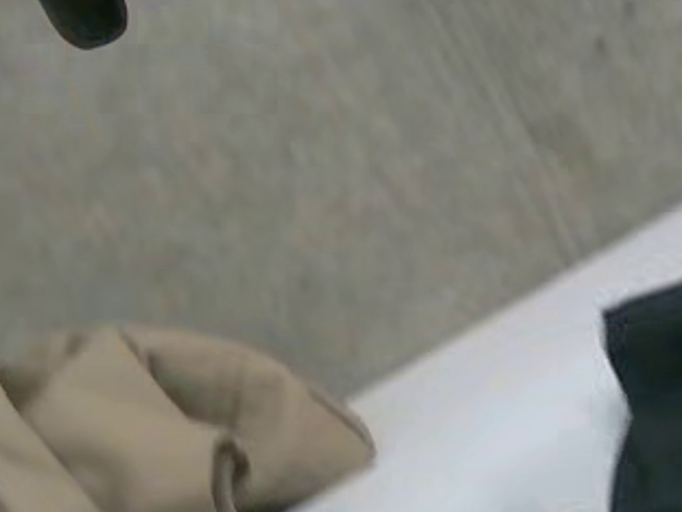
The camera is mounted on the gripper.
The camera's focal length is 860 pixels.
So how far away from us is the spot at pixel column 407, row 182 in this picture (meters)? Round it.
about 0.69 meters
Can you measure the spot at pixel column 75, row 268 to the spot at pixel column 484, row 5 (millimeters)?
about 382 millimeters
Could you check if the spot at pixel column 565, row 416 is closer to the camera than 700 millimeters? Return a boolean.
true
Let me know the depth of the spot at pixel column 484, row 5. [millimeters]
about 677 millimeters
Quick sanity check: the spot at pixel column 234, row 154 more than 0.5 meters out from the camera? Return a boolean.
true
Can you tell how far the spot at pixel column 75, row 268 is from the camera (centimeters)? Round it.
about 68 centimeters
